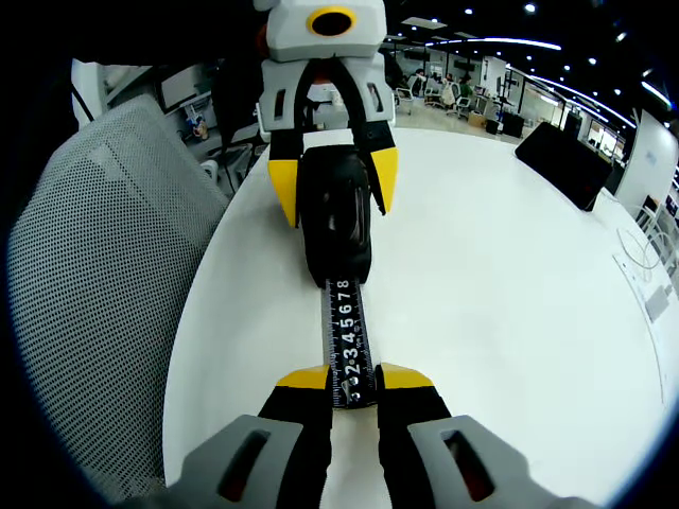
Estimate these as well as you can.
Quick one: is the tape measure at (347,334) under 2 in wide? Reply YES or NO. YES
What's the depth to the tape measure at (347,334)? Looks like 5.1 in.
